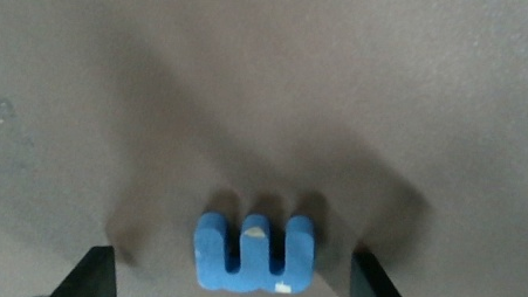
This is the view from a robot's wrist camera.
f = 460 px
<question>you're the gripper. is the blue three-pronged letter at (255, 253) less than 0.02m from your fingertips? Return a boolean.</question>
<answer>false</answer>
